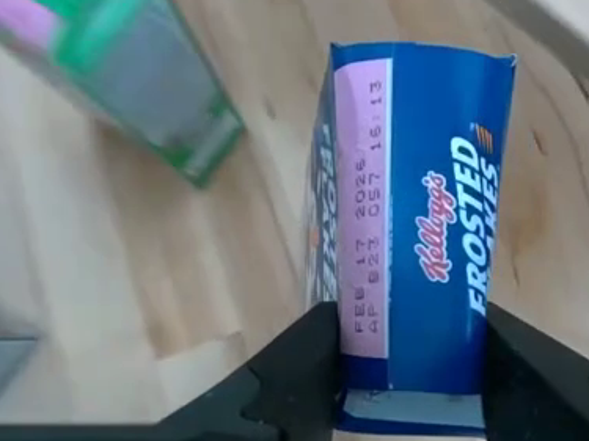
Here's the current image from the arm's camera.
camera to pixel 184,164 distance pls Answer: 241 mm
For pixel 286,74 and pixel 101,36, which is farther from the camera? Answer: pixel 286,74
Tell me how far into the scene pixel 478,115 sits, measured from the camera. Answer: 90 mm
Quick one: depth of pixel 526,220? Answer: 247 mm
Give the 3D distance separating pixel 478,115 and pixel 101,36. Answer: 118 mm
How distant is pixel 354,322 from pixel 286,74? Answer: 214 mm
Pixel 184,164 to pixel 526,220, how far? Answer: 169 mm
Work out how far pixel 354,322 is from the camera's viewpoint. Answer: 90 mm
